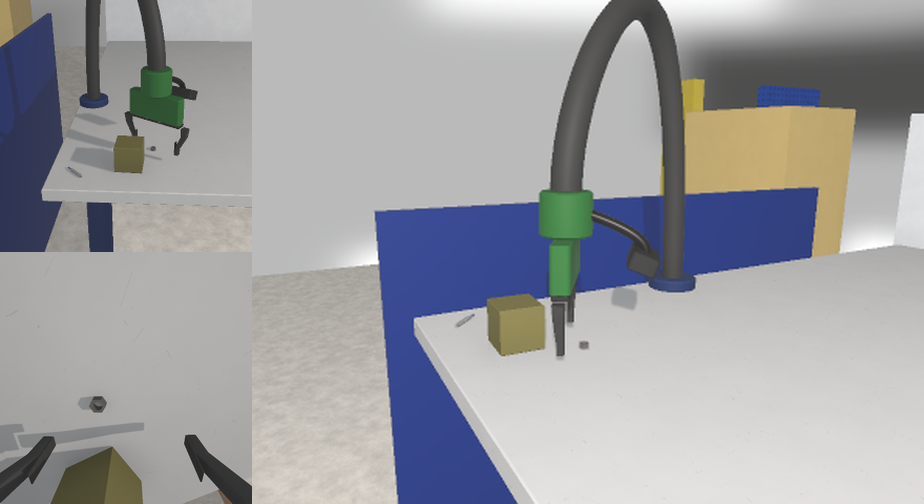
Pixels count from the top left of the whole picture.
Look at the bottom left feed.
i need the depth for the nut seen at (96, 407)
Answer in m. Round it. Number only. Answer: 0.14
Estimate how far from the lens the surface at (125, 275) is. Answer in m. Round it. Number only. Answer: 0.10
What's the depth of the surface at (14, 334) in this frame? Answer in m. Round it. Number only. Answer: 0.12
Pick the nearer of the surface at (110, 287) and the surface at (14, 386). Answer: surface at (110, 287)
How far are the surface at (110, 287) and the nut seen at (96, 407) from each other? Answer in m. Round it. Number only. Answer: 0.10
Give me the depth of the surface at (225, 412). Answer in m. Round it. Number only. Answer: 0.14
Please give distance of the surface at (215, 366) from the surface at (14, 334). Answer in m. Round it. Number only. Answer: 0.16
